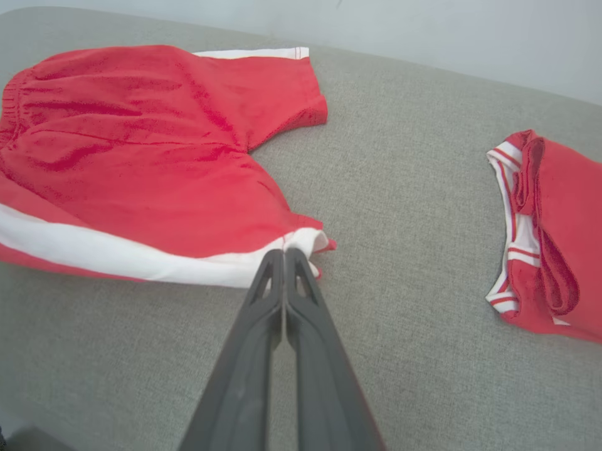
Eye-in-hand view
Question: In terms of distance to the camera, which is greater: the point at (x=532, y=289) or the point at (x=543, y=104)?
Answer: point at (x=543, y=104)

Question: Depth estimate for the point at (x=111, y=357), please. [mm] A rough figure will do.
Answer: 208

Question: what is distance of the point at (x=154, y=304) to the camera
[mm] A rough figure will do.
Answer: 224

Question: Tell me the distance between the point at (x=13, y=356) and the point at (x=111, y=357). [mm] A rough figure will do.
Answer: 76

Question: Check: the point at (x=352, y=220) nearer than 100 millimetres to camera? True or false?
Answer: false

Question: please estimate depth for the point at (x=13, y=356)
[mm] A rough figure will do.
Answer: 207

